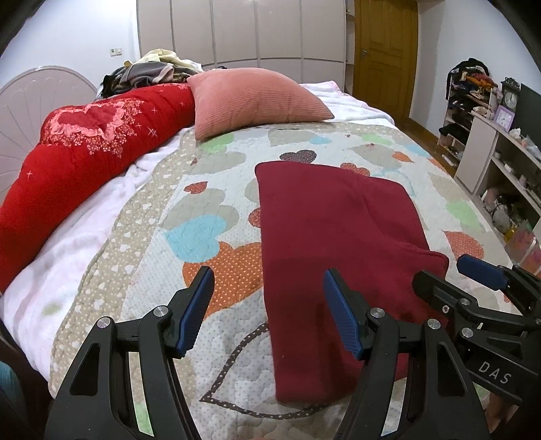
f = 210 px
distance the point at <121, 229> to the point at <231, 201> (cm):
19.2
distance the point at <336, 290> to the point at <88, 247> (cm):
36.4
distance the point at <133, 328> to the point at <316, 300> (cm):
12.7
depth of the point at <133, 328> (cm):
6.5
